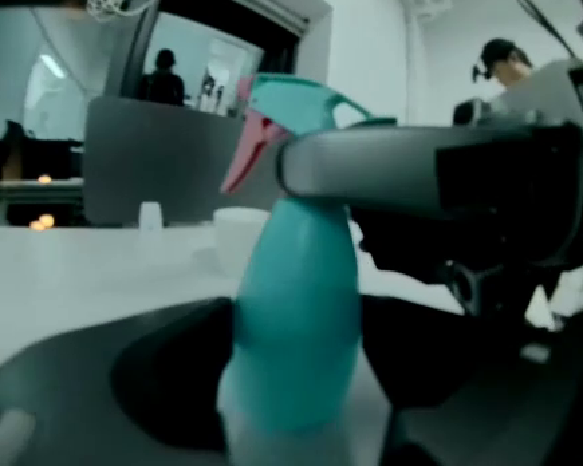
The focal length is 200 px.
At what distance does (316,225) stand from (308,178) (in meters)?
0.020

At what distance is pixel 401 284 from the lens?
0.885 feet

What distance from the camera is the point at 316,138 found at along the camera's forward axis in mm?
76

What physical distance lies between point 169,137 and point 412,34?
7.366 ft

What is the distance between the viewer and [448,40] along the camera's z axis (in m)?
1.077

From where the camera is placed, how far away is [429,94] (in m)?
1.399

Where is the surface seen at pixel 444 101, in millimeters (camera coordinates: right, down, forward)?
(1412, -1155, 1315)

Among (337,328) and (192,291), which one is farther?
(192,291)

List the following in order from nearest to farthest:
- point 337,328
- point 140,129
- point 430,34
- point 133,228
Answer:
point 337,328, point 140,129, point 133,228, point 430,34

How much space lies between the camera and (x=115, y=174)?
294 mm

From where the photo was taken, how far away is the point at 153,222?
0.358 meters

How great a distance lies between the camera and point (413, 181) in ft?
0.201

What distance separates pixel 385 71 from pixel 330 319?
157.9 centimetres

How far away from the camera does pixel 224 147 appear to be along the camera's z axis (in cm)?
39.7

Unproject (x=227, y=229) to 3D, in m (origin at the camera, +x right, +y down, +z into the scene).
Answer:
(-0.074, -0.003, 0.228)

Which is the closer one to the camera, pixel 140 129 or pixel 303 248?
pixel 303 248

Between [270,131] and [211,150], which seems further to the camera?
[211,150]

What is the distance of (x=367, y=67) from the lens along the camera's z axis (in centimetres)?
87.8

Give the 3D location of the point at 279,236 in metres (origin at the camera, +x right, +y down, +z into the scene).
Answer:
(-0.005, 0.002, 0.086)

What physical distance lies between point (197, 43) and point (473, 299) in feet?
4.476

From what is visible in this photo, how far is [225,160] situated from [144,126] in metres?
0.179

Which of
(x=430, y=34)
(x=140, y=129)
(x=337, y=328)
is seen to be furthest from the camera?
(x=430, y=34)
